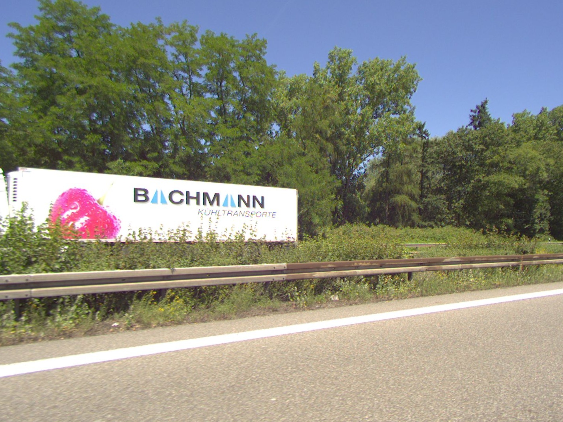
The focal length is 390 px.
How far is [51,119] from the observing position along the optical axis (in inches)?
1016

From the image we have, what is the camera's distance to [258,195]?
827 inches

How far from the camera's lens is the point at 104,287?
5447mm

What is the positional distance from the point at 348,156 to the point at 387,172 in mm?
6374

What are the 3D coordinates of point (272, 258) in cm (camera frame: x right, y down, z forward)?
(-18, 91, 771)

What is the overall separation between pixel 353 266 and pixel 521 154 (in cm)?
5832

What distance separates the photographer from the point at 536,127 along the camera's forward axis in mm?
77725

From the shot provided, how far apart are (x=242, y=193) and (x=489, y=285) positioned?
1326 centimetres

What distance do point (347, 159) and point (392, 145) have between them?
22.3ft

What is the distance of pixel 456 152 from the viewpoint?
56.6 metres

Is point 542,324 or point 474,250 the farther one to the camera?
point 474,250

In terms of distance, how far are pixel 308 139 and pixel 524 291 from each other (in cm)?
3205

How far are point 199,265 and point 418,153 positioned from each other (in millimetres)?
59712

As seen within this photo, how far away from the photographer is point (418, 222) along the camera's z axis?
191 ft

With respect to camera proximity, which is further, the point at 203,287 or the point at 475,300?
the point at 475,300

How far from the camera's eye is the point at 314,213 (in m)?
23.0

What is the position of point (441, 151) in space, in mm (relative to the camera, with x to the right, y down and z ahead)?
(25889, -9240, 64304)

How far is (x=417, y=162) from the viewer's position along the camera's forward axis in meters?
61.4

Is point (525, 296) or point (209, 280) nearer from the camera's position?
point (209, 280)

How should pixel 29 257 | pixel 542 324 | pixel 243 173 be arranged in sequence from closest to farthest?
pixel 29 257 < pixel 542 324 < pixel 243 173

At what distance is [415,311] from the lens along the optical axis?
6559 mm

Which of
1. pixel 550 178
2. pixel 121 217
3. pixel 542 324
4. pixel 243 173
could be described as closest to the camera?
pixel 542 324

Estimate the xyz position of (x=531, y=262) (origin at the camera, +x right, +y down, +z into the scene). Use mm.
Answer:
(7807, 1567, 12446)
